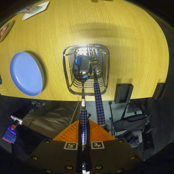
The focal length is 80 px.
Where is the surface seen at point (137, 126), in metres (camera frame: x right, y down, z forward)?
(0.601, 0.518, 0.687)

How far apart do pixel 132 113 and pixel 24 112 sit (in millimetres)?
2006

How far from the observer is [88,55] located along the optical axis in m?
0.203

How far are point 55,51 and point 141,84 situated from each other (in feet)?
1.044

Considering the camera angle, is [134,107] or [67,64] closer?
[67,64]

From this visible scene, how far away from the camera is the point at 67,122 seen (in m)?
0.359

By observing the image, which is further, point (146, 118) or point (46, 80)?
point (146, 118)

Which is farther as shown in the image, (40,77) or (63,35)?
(40,77)

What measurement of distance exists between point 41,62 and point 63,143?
277 mm

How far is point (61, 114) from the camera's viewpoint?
15.87 inches

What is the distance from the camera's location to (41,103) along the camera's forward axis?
3.028ft

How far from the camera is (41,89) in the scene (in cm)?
25.6

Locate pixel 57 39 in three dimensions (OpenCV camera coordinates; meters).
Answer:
(-0.088, -0.169, 0.189)

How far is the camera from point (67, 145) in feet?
0.188

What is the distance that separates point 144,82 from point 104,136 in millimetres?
252

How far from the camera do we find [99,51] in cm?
19.7

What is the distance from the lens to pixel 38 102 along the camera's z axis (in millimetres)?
912

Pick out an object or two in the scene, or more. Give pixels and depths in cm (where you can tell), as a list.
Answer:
- fork (99, 104)
- wire cutlery holder (65, 72)
- lit screen (10, 135)
- spoon (82, 70)
- blue plate (25, 73): 25.6 cm
- wooden table (133, 48): 17.7 cm
